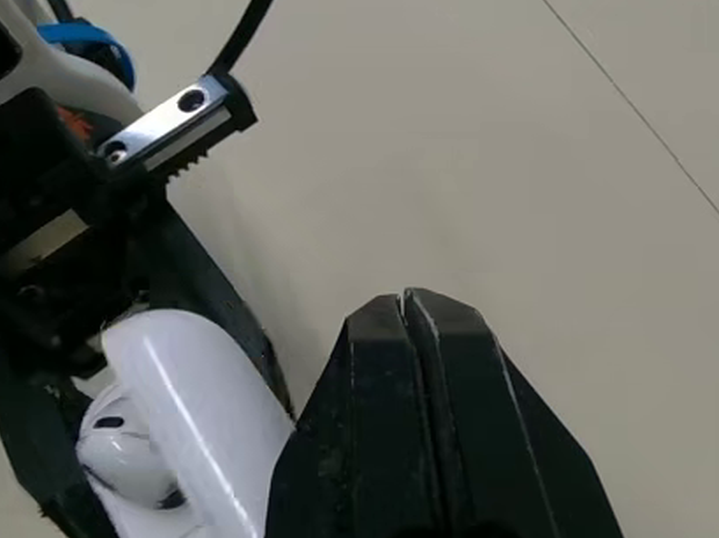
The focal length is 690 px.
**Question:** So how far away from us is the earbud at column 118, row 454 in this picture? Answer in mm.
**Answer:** Looks like 88 millimetres.

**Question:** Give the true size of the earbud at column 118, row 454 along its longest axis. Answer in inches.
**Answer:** Best guess, 0.6 inches.

